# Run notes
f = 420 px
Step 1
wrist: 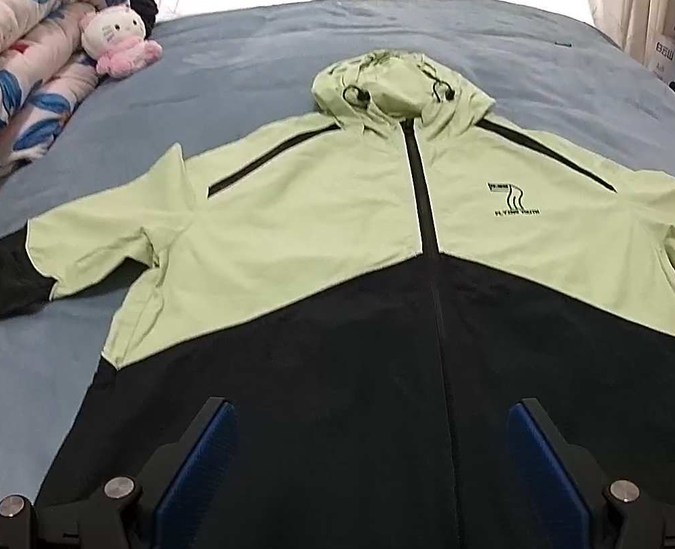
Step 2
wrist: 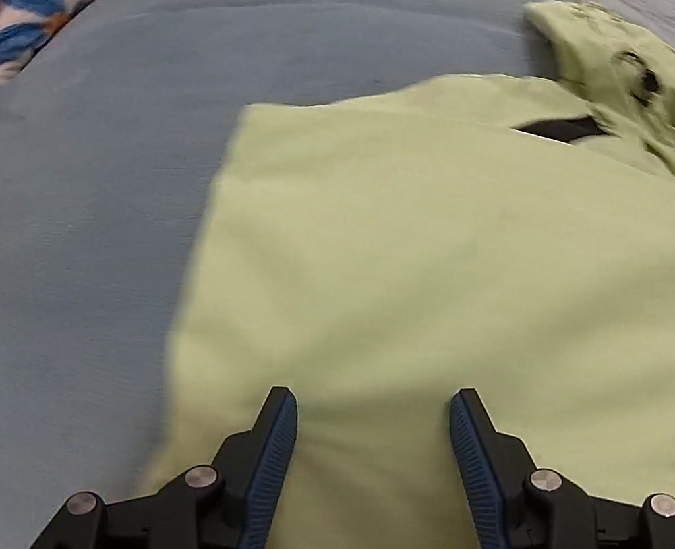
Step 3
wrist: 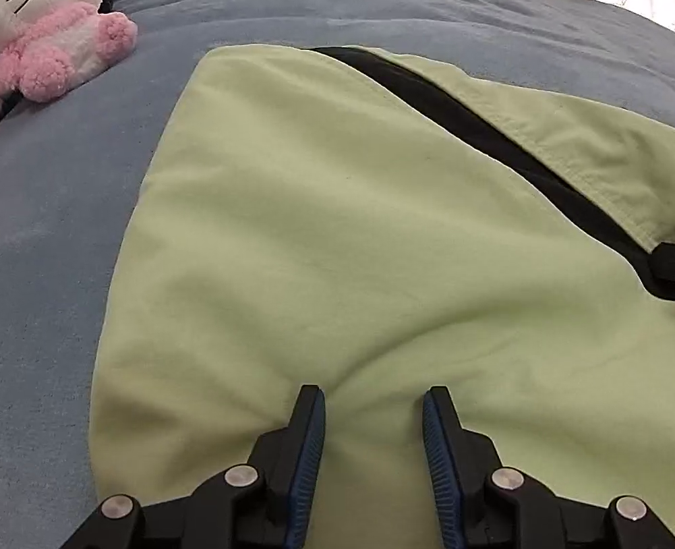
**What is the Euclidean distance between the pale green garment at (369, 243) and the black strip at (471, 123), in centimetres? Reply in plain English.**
Looks like 9.9 cm.

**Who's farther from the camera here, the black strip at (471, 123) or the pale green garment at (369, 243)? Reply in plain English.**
Probably the black strip.

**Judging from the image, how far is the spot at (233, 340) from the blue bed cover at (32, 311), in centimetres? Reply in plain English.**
Roughly 14.1 cm.

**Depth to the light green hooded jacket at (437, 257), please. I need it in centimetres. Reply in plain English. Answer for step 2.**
It's about 13.8 cm away.

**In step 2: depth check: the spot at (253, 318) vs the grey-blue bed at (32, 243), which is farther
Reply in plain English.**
The more distant is the grey-blue bed at (32, 243).

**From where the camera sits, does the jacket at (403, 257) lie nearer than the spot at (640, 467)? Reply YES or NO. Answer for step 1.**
NO

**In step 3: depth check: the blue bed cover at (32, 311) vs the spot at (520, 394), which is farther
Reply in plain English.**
The blue bed cover at (32, 311) is the farther one.

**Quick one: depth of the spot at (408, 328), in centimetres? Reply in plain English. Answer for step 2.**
Roughly 12.4 cm from the viewpoint.

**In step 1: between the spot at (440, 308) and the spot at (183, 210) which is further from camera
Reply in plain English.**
Farther: the spot at (183, 210)

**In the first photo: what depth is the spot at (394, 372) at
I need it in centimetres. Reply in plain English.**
The depth is 29.5 cm.

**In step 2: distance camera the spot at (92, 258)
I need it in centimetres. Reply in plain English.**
I'd estimate 16.4 cm.

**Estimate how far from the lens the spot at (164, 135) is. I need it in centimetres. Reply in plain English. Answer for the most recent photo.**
I'd estimate 16.5 cm.

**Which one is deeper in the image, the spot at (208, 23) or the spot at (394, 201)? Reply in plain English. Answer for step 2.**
The spot at (208, 23) is farther.

